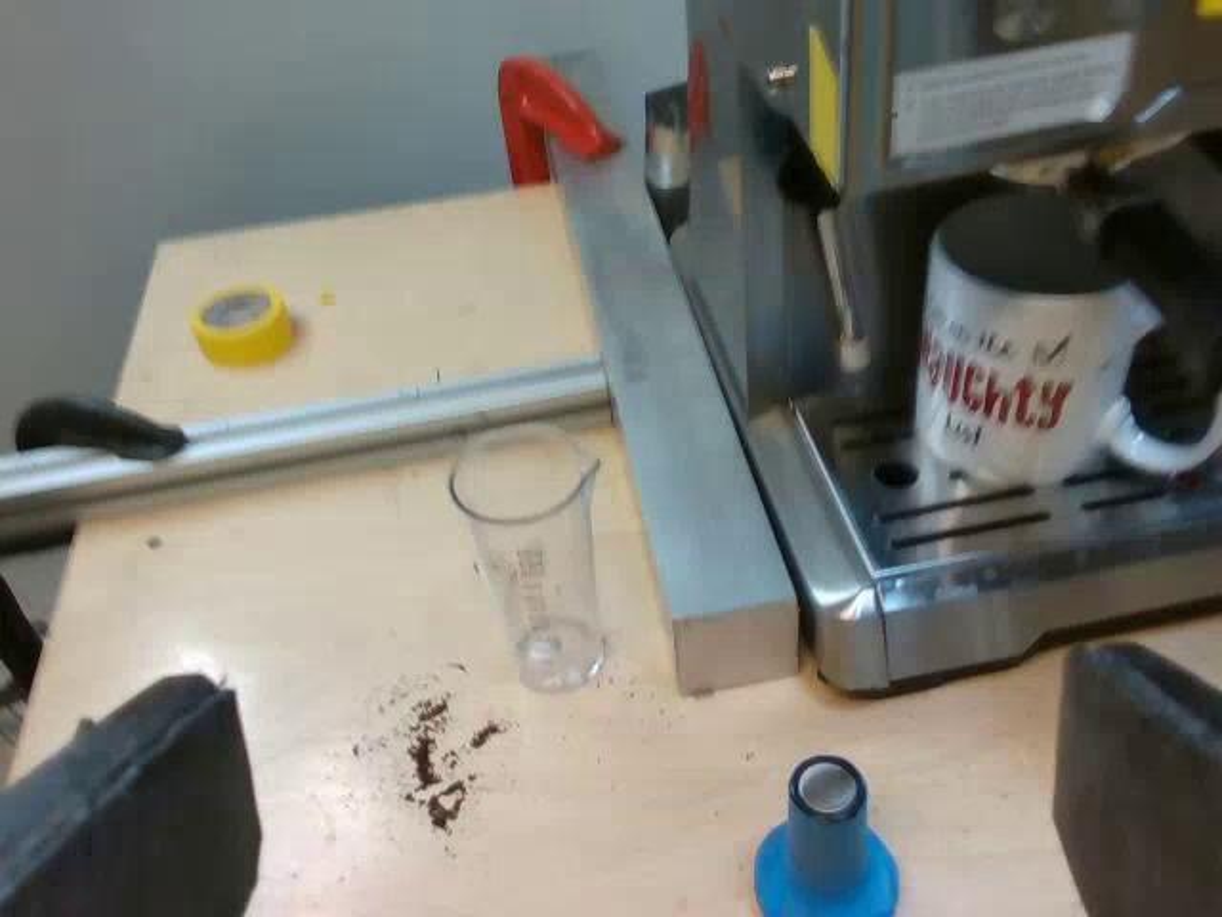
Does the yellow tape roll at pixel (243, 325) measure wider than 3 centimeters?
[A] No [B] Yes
B
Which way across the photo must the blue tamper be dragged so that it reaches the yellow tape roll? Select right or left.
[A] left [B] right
A
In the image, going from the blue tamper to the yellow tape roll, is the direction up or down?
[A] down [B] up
B
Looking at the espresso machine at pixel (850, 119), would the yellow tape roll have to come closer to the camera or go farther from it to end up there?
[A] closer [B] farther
A
